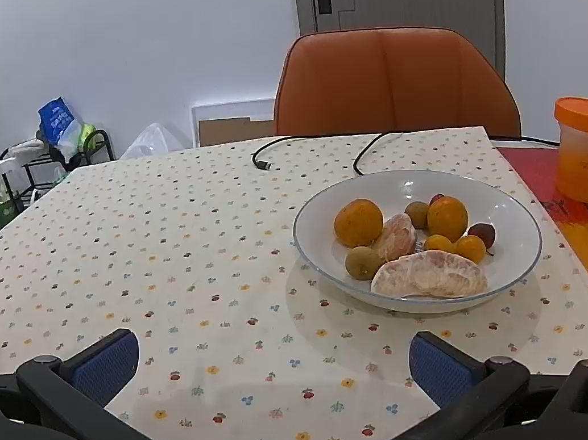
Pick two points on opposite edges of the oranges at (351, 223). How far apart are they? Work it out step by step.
Actual size ≈ 4.2 cm
Edge pixels: (334, 223), (383, 223)
Size in the image = 383 - 334 = 49 px
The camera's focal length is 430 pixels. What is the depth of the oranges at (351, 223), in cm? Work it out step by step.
Distance from the camera = focal length × actual size / size in the image = 430 × 4.2 / 49 = 36.9 cm
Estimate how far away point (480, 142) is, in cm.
56.2
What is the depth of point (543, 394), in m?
0.07
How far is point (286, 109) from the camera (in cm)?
68.7
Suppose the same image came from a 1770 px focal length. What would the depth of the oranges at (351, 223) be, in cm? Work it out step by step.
Distance from the camera = focal length × actual size / size in the image = 1770 × 4.2 / 49 = 151.7 cm
